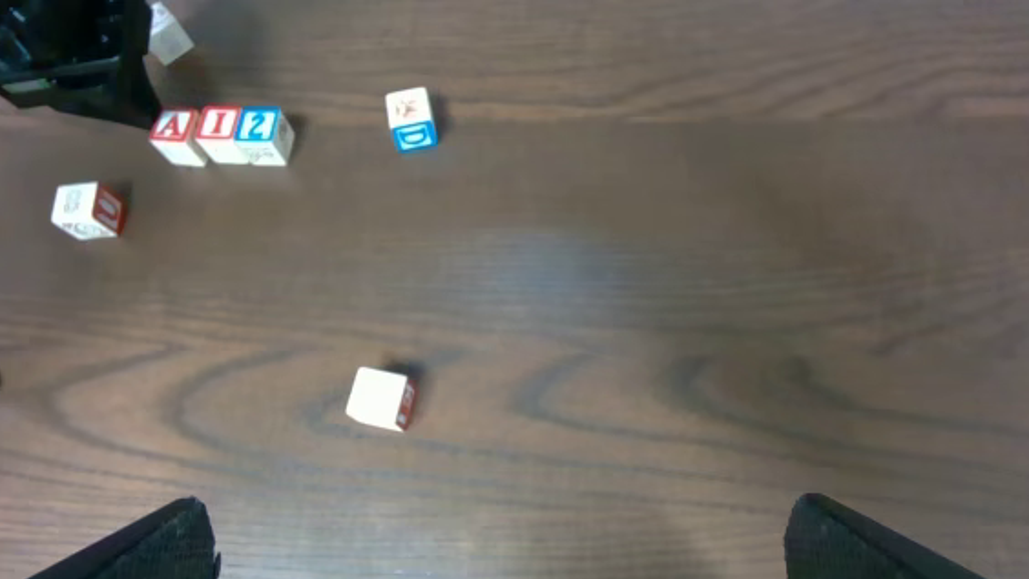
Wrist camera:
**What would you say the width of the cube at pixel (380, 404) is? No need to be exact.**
4 cm.

